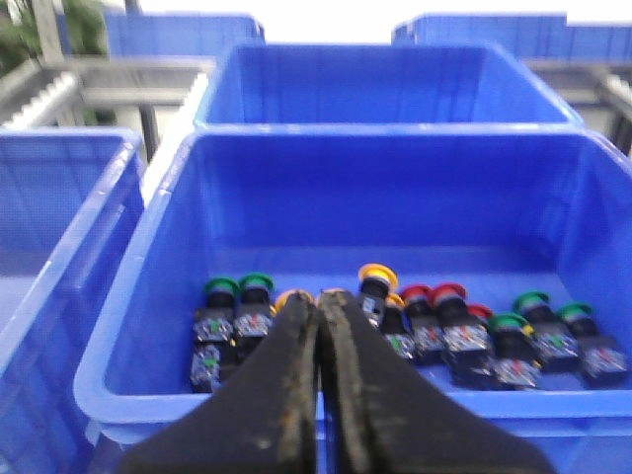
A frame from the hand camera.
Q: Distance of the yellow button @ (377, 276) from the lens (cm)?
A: 46.6 centimeters
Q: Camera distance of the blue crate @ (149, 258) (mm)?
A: 342 millimeters
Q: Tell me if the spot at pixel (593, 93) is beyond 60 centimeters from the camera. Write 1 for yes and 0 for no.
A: 1
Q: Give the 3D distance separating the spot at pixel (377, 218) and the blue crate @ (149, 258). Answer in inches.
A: 11.2 inches
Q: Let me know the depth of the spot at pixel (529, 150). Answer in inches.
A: 20.0 inches
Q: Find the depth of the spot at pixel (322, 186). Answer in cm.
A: 52.5 centimeters
